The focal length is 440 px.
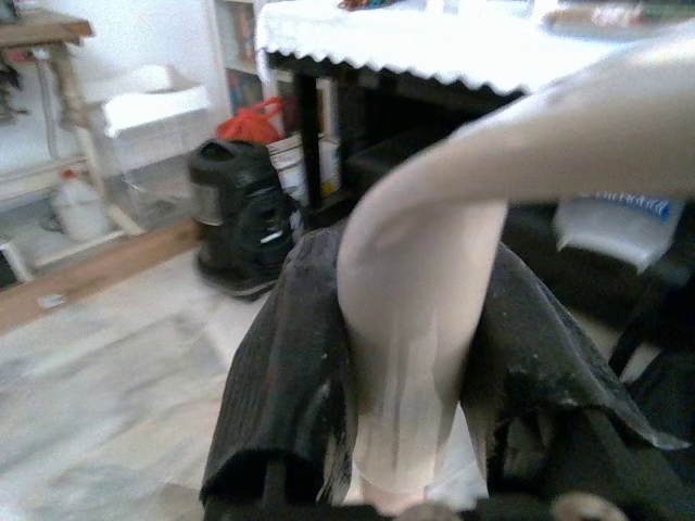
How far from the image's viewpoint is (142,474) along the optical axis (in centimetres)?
85.7

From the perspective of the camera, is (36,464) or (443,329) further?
(36,464)

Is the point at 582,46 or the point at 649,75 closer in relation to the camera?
the point at 649,75

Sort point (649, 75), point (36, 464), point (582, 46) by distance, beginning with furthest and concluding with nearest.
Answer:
point (36, 464) → point (582, 46) → point (649, 75)

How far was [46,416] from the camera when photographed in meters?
0.95

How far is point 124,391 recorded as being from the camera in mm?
1003

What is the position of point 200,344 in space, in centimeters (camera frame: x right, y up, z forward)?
(-38.2, -22.8, 111.4)

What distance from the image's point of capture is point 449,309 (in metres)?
0.06

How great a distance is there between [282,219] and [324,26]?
463mm

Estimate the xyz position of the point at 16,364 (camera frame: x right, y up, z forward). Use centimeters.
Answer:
(-82.4, -27.0, 107.4)

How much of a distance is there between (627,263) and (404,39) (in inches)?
22.02

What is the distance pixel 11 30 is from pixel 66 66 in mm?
246

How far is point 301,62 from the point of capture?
41.13 inches

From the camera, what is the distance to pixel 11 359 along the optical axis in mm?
1084

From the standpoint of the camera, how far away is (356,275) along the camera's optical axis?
0.06 m

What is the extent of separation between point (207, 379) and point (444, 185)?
1.06 meters

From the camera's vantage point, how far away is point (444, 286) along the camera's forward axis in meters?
0.06

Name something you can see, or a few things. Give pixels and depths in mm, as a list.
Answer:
- beige dustpan handle [422, 316]: 60 mm
